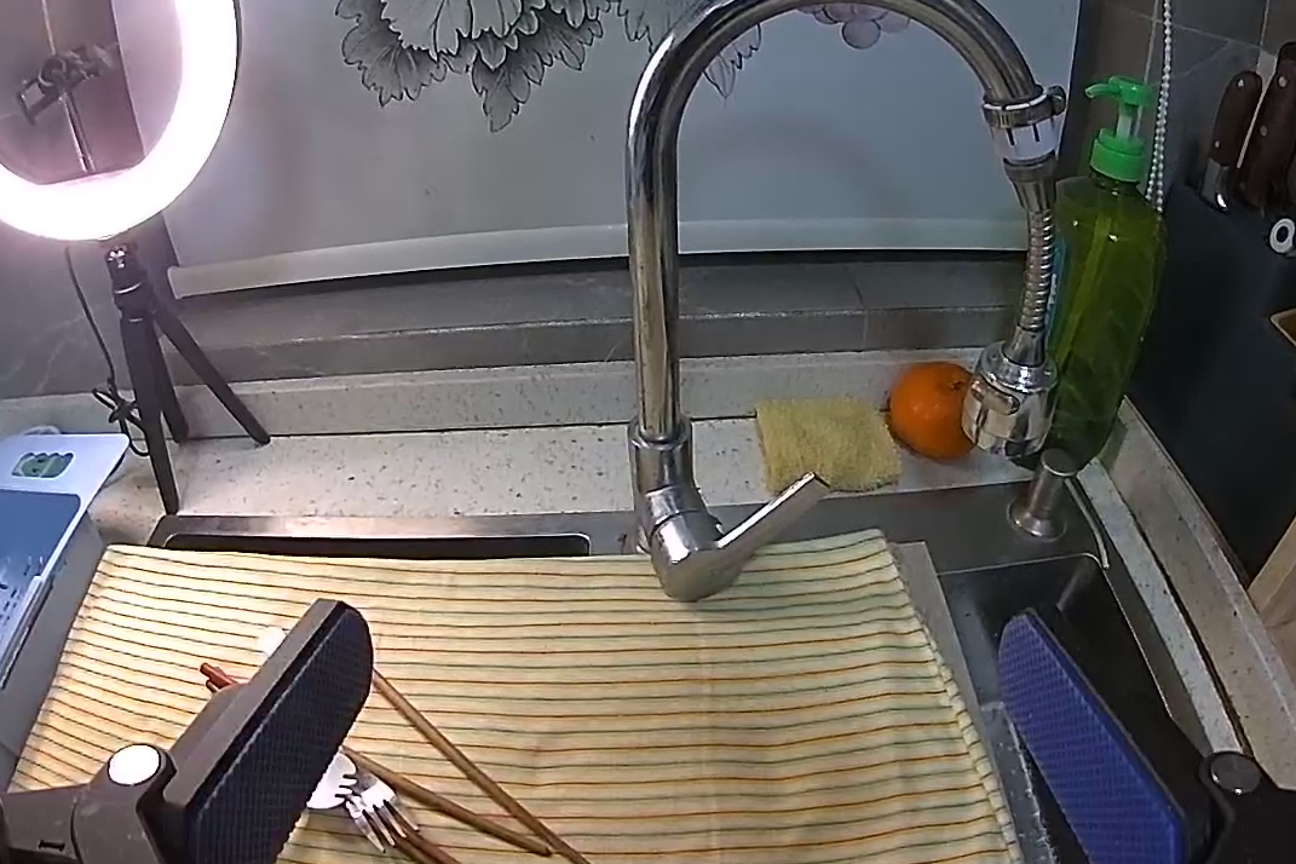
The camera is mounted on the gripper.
Should the chrome faucet located at (695, 554) go down or up in the frame in order to reach the soap bottle located at (1105, 220)?
up
Horizontal direction for moving the soap bottle located at (1105, 220) to the chrome faucet located at (695, 554)? (left/right)
left
Is a finger opening of 0.2 metres too small for the sponge located at (836, 439)?
No
What horizontal direction, left or right, takes the soap bottle located at (1105, 220) to the sponge located at (836, 439) in this picture?
left
Looking at the picture, is the soap bottle located at (1105, 220) down or up from the sponge located at (836, 439)? Just say which.
up
